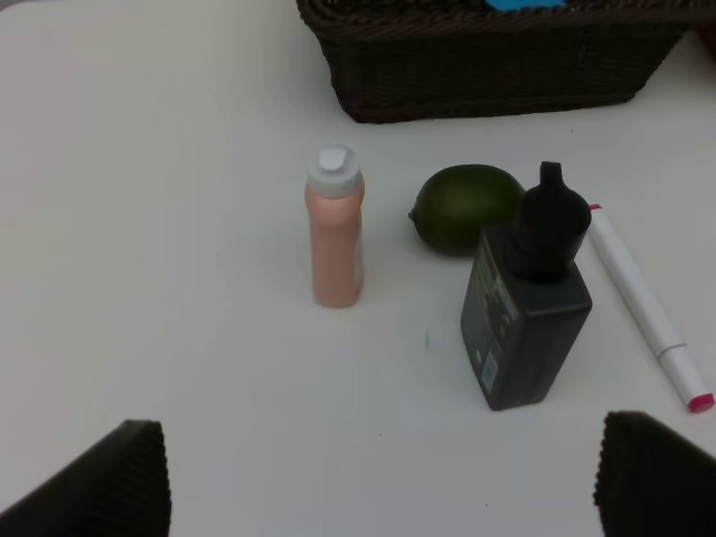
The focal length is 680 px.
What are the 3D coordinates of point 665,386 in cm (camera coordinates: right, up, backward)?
(18.3, -7.3, -40.7)

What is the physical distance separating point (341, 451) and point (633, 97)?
38.6 centimetres

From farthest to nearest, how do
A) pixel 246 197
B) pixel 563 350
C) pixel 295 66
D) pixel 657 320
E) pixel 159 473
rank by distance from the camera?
pixel 295 66 > pixel 246 197 > pixel 657 320 > pixel 563 350 > pixel 159 473

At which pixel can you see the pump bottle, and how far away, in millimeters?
(526, 319), 308 millimeters

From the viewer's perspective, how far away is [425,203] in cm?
44.4

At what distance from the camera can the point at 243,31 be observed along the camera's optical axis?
2.022 feet

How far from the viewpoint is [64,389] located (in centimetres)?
39.9

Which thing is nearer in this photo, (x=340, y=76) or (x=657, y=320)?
(x=657, y=320)

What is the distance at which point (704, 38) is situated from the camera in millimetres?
600

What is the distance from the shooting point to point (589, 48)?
489 mm

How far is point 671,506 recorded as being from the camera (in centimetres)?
9.6

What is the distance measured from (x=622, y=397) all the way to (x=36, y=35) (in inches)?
22.07

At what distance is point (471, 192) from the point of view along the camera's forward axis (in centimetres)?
43.1

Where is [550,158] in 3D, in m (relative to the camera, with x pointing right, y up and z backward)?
(0.149, 0.081, -0.524)

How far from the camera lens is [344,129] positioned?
0.54 meters

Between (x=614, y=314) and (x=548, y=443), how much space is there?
0.10 metres

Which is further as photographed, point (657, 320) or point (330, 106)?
point (330, 106)

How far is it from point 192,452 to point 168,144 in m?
0.25
